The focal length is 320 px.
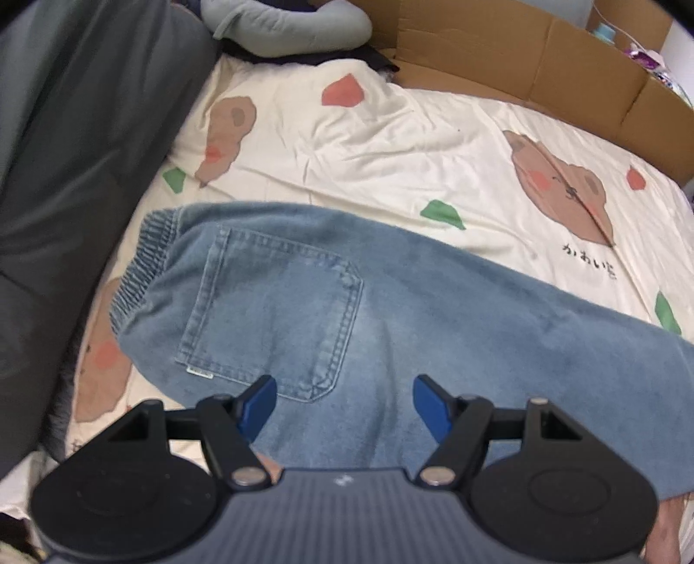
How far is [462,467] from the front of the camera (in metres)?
0.06

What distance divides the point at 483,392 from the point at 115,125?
51.3 cm

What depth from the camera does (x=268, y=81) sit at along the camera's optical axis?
1.273ft

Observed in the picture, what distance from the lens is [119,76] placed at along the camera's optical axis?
248mm

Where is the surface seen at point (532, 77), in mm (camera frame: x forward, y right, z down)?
(449, 375, -466)

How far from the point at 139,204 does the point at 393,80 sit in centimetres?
48.6

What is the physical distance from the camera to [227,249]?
0.971 feet

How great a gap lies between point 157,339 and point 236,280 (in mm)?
100

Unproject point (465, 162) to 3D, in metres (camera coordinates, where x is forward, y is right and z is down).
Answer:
(0.388, 0.161, -0.198)

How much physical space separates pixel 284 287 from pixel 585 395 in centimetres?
33.7

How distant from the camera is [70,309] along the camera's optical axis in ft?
1.04

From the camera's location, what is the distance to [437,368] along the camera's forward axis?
0.29 meters

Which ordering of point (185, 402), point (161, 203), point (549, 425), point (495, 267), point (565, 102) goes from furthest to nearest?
point (565, 102) → point (161, 203) → point (495, 267) → point (185, 402) → point (549, 425)

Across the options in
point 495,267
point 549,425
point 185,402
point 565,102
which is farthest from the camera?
point 565,102

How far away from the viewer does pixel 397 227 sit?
0.32 metres

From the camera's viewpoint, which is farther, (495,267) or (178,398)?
(495,267)

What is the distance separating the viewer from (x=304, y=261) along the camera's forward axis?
310mm

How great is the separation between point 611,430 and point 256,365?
39.4cm

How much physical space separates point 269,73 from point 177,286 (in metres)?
0.35

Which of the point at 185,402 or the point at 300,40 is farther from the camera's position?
the point at 300,40

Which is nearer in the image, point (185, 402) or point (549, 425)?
point (549, 425)

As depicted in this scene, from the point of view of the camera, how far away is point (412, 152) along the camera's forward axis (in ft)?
1.30

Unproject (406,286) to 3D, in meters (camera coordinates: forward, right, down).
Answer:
(0.312, 0.059, -0.023)
